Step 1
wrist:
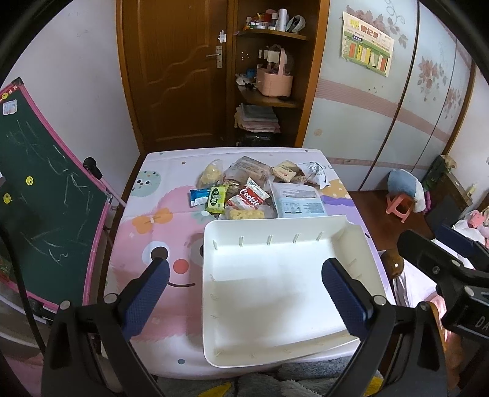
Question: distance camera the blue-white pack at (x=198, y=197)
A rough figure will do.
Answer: about 0.46 m

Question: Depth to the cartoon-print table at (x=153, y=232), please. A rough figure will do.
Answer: about 0.41 m

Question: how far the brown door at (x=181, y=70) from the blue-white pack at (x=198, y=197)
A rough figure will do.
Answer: about 1.28 m

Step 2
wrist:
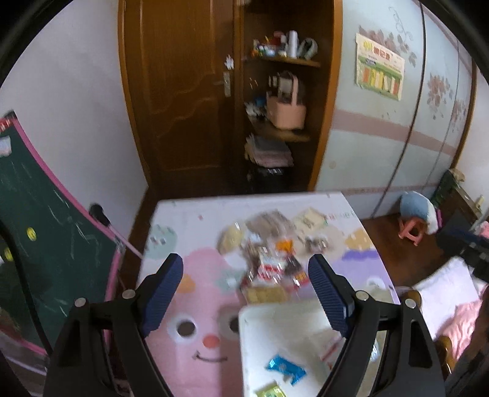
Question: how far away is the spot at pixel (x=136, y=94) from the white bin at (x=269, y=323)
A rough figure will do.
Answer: about 1.59 m

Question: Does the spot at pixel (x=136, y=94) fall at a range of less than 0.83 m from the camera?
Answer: no

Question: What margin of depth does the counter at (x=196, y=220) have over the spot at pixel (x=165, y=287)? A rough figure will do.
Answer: about 0.46 m

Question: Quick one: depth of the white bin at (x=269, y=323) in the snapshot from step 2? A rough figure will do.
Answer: about 0.33 m

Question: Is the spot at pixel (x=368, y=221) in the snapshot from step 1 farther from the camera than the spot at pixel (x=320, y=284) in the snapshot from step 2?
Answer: yes

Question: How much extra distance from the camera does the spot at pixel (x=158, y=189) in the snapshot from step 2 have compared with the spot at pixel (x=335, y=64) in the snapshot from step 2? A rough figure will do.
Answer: about 1.12 m

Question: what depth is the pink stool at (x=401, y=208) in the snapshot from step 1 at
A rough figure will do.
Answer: about 1.33 m

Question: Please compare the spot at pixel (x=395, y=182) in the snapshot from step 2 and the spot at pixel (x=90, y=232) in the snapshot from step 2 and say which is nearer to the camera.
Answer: the spot at pixel (x=90, y=232) in the snapshot from step 2

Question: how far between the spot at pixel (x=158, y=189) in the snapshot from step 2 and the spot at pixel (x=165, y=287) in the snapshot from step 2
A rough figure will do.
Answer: about 1.81 m

